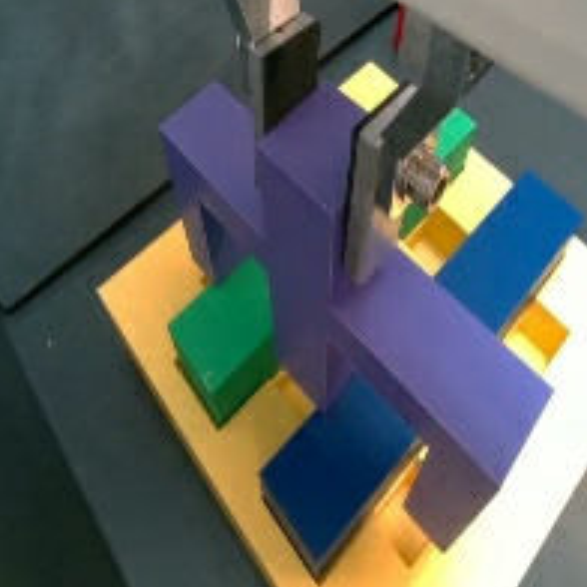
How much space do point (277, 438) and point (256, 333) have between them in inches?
1.64

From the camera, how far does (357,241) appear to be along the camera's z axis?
128 mm

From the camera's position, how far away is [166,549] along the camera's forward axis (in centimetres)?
26.0

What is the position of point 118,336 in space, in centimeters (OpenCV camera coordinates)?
(-11.9, 2.2, 31.7)

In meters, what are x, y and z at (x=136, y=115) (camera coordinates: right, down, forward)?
(-0.117, -0.100, 0.350)

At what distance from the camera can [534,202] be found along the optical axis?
25.8 centimetres

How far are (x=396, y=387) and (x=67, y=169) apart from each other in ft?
0.920

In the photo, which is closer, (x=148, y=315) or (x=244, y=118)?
(x=244, y=118)

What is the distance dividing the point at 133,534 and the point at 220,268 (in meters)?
0.129

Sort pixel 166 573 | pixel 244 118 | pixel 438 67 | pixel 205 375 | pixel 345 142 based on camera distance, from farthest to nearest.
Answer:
pixel 166 573 > pixel 205 375 > pixel 244 118 > pixel 345 142 > pixel 438 67

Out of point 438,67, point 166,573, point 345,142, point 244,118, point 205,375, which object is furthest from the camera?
point 166,573

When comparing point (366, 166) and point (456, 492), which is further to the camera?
point (456, 492)

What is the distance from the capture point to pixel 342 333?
15.4 cm

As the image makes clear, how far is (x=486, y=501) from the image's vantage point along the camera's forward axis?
0.136 metres

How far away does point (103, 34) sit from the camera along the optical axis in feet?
1.096

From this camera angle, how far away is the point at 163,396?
24.3 centimetres

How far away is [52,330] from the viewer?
320mm

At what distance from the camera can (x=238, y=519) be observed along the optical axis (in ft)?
0.714

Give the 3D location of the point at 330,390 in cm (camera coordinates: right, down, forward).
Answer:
(1.6, 3.1, 19.7)

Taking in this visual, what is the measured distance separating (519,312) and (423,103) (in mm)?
179

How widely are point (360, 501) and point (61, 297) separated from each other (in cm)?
24.6

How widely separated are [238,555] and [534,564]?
0.164m

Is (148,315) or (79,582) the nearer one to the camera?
(79,582)
